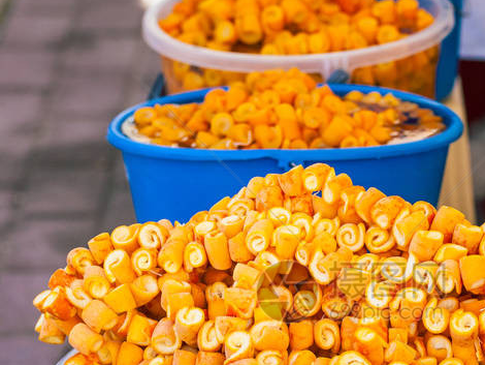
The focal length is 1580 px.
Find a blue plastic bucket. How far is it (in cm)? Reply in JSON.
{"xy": [234, 169], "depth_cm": 131.8}
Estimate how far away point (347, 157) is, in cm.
130.6
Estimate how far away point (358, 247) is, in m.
1.122
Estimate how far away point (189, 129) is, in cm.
137.9
